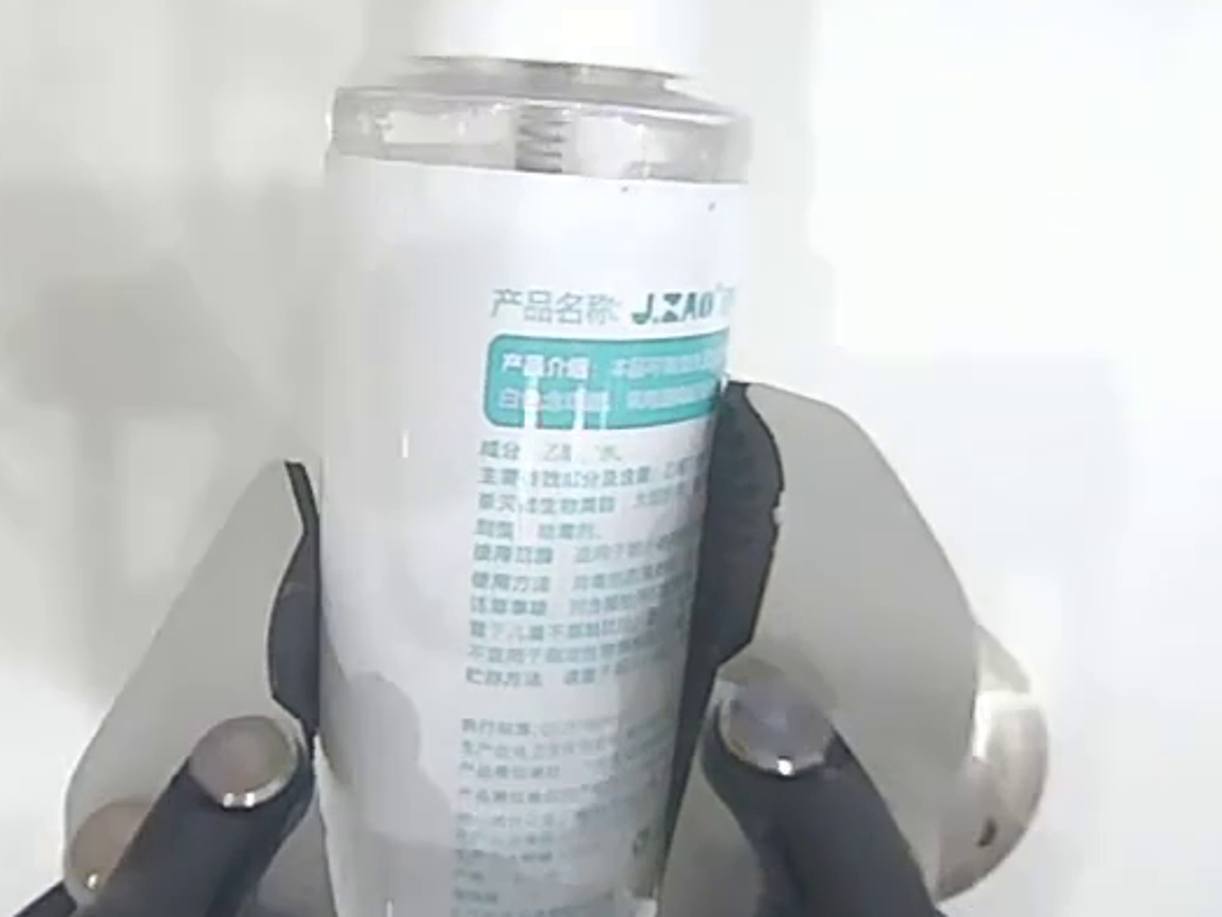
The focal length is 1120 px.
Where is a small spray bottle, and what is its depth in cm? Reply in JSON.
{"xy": [525, 201], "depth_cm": 9.3}
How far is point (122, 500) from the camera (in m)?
0.205
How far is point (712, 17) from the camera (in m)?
0.175
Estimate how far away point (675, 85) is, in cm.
10.0
